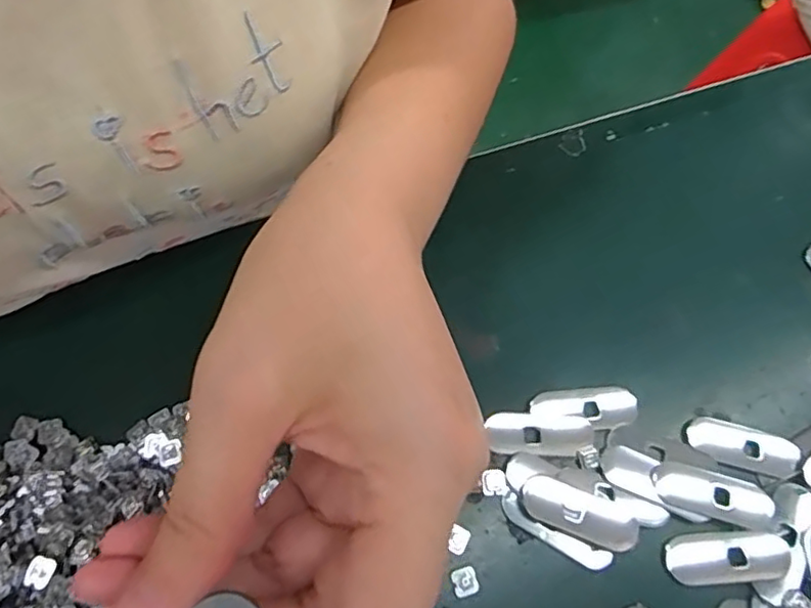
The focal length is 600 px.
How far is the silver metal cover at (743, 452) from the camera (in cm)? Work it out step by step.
Edge pixels: (685, 430), (800, 463)
Actual span ≈ 5.5 cm
Span in the image = sqrt((800 - 685)^2 + (463 - 430)^2) = 120 px
Distance = focal length * actual span / span in the image = 600 * 5.5 / 120 = 27.5 cm
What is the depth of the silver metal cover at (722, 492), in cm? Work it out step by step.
Edge pixels: (652, 479), (775, 513)
Actual span ≈ 5.6 cm
Span in the image = sqrt((775 - 652)^2 + (513 - 479)^2) = 128 px
Distance = focal length * actual span / span in the image = 600 * 5.6 / 128 = 26.2 cm
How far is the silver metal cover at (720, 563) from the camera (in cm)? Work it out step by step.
Edge pixels: (664, 562), (791, 554)
Actual span ≈ 5.4 cm
Span in the image = sqrt((791 - 664)^2 + (562 - 554)^2) = 127 px
Distance = focal length * actual span / span in the image = 600 * 5.4 / 127 = 25.5 cm
